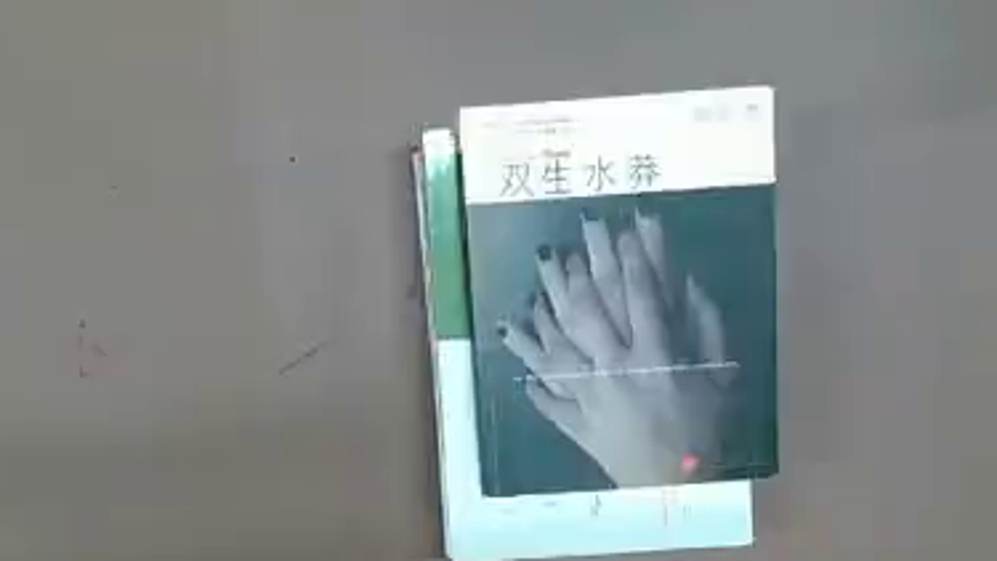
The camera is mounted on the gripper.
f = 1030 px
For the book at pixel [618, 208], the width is 162 mm.
